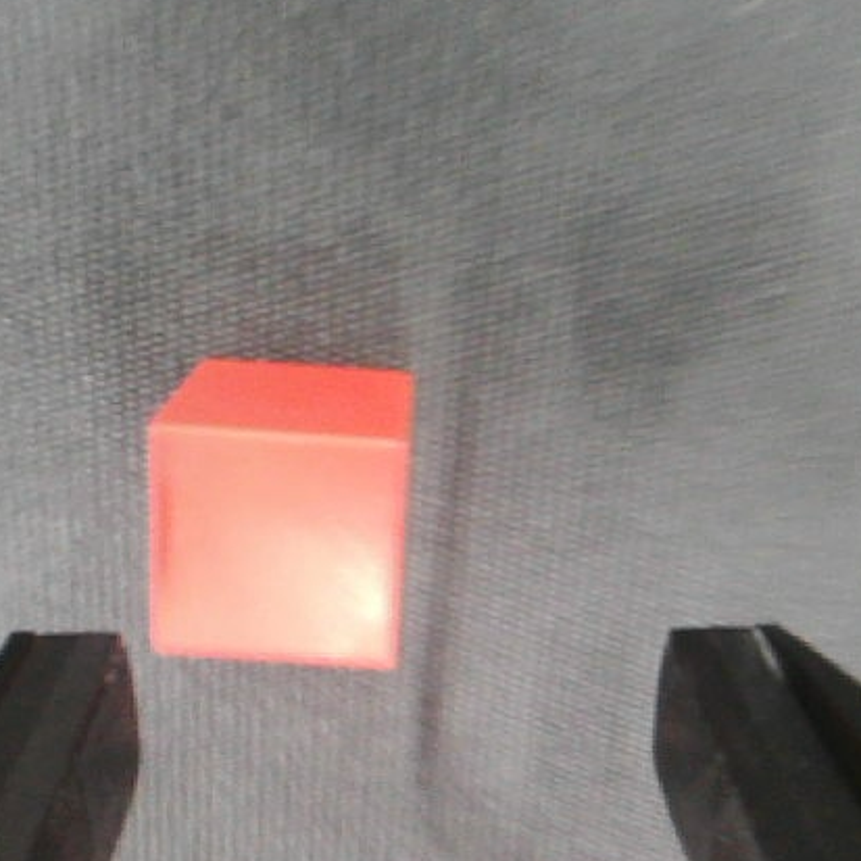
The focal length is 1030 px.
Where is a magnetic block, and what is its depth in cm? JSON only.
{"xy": [278, 461], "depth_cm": 12.8}
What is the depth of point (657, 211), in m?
0.146
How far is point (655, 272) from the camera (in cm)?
14.9
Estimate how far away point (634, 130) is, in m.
0.143
